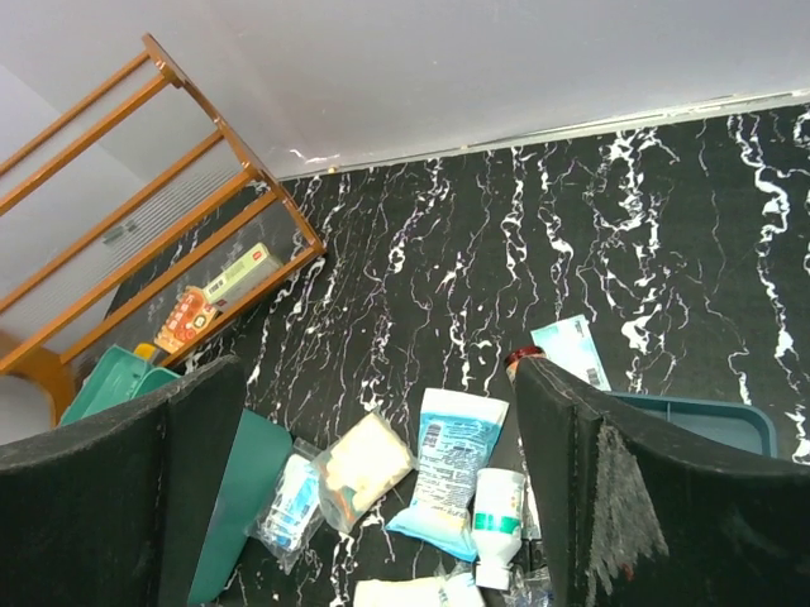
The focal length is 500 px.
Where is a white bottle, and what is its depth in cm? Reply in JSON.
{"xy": [499, 492], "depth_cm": 45.0}
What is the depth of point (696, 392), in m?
0.463
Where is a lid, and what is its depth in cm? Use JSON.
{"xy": [490, 576], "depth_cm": 43.0}
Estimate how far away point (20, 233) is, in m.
0.795
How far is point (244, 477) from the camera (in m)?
0.530
